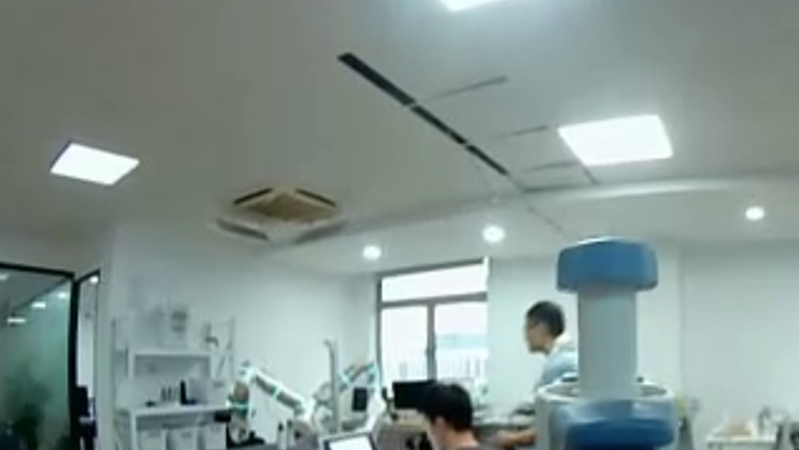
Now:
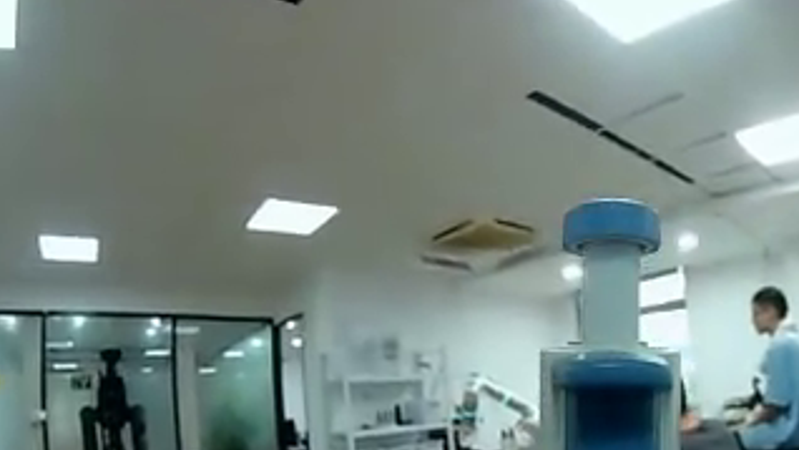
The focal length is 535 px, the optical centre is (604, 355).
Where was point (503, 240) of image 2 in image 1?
[304, 211]
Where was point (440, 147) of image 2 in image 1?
[245, 104]
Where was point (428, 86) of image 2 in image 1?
[238, 35]
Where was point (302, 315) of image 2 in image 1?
[100, 273]
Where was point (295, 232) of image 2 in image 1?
[97, 181]
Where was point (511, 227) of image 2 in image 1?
[312, 199]
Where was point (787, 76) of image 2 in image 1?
[627, 75]
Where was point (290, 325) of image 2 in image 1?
[91, 281]
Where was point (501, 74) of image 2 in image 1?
[315, 30]
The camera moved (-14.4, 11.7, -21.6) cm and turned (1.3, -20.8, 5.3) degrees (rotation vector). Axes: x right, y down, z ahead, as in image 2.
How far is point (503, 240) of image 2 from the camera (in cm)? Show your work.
Same point in image 1: (304, 211)
Lens distortion: too large to triangulate
Depth ≈ 465.6 cm
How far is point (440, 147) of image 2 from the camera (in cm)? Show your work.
Same point in image 1: (245, 104)
Lens distortion: too large to triangulate
Depth ≈ 284.6 cm
